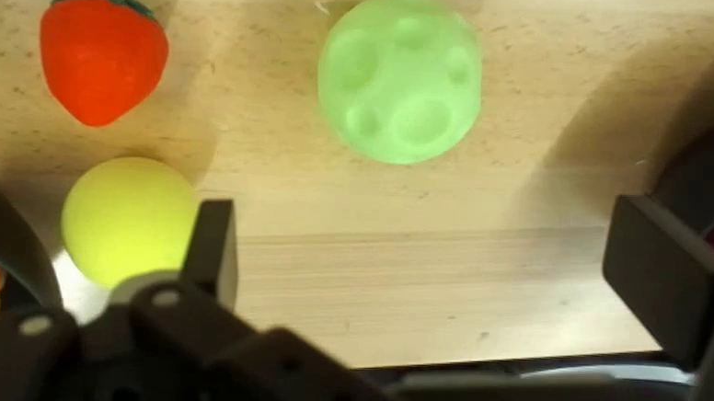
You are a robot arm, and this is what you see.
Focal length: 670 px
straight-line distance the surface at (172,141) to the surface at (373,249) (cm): 12
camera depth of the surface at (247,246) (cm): 34
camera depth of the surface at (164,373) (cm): 10
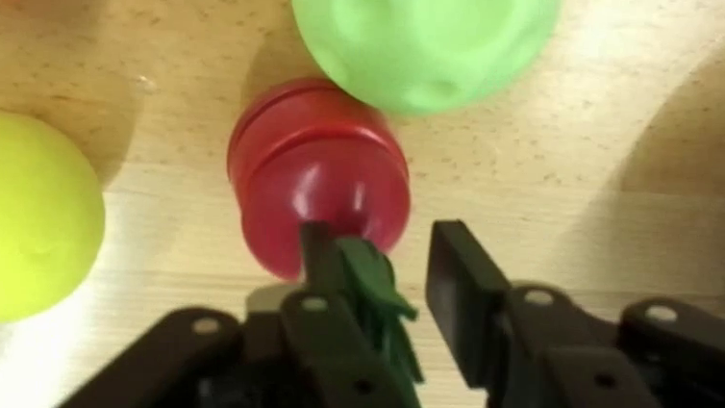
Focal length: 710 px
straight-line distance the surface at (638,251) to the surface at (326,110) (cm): 14
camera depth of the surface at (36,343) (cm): 26
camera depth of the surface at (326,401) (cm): 9
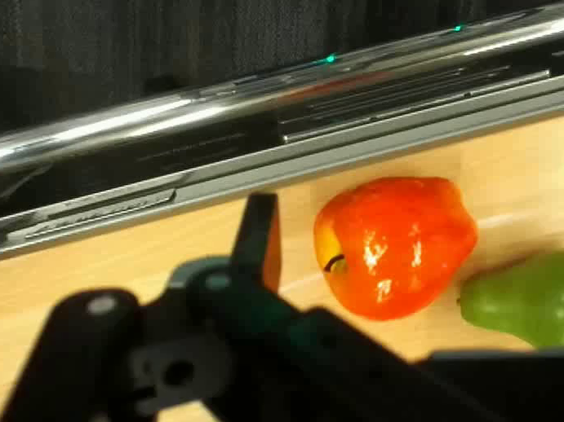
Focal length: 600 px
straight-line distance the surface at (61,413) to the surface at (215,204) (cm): 27
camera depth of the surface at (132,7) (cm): 112
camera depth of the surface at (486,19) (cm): 35
